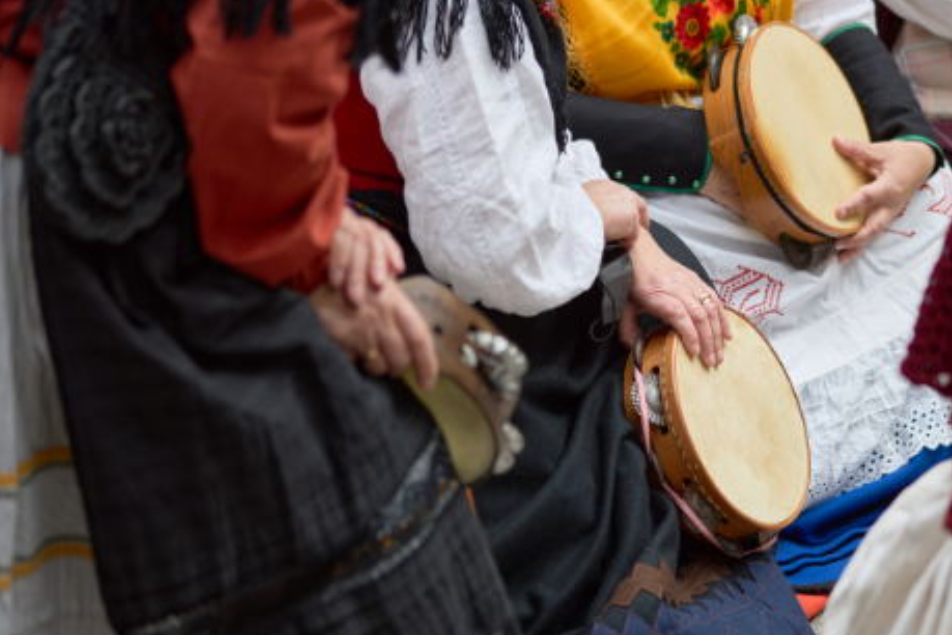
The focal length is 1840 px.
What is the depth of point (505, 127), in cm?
155.1
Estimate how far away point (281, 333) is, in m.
1.164
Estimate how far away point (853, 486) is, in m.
2.017
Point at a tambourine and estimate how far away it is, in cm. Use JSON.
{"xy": [785, 135], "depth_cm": 197.0}
